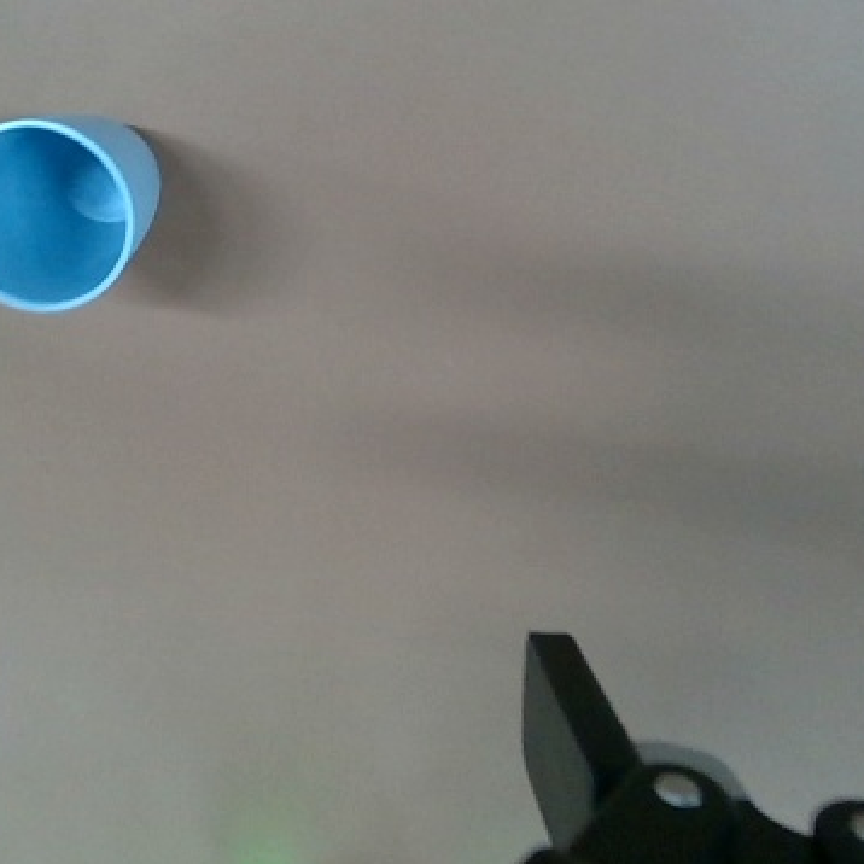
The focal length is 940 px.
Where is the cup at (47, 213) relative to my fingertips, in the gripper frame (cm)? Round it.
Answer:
In the end effector's own frame, reaching the cup at (47, 213) takes a move of 12 centimeters to the left, 7 centimeters up and 31 centimeters forward.
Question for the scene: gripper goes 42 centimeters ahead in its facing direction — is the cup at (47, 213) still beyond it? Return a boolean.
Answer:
False
